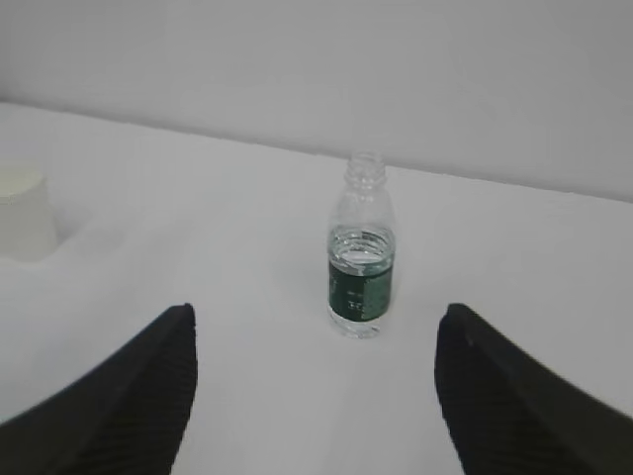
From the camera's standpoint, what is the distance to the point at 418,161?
28.00 inches

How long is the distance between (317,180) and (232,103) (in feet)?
0.644

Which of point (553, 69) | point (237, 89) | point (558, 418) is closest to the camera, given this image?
point (558, 418)

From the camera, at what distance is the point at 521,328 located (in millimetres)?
458

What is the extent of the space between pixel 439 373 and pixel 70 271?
1.628 ft

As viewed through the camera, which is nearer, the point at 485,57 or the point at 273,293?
the point at 273,293

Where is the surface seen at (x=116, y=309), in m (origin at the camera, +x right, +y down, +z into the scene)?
(-0.197, 0.087, 0.476)

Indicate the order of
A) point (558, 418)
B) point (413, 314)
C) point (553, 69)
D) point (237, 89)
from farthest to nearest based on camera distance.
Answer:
point (237, 89), point (553, 69), point (413, 314), point (558, 418)

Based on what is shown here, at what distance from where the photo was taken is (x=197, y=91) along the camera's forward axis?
756 mm

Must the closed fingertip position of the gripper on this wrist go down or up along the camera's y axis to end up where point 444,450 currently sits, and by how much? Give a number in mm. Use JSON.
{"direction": "down", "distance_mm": 144}

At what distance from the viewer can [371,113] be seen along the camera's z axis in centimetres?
68.9

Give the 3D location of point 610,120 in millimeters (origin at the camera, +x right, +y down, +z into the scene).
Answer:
(357, -122, 599)

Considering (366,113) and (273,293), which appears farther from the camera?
(366,113)

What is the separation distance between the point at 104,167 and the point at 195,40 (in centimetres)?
22.5

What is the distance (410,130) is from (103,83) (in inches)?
19.94

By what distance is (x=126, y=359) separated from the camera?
3.50 inches

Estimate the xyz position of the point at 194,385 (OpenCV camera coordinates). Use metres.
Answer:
(-0.030, 0.039, 0.116)

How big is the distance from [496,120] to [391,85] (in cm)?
14.5

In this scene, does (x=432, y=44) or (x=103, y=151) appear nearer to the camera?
(x=432, y=44)

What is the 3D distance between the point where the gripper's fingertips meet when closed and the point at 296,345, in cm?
33.3

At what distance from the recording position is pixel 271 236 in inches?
22.53

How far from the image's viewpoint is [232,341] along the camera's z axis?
44.4 centimetres

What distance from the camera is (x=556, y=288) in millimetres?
503

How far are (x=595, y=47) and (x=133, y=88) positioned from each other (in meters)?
0.658

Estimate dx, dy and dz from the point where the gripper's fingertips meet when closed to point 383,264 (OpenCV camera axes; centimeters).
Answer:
(5.5, 1.2, 28.3)

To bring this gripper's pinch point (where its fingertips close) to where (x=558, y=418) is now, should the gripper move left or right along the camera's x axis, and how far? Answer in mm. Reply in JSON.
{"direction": "right", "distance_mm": 36}

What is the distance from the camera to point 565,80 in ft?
1.929
